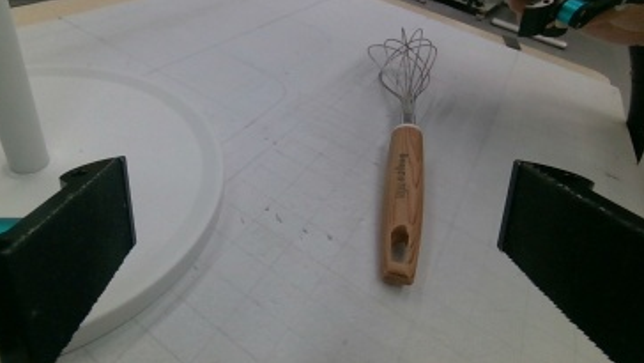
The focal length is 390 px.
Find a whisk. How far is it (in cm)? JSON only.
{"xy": [409, 54], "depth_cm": 45.2}
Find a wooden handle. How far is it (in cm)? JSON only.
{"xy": [404, 179], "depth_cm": 23.6}
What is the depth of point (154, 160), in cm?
22.6
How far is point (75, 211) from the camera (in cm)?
7.0
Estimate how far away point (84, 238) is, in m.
0.073
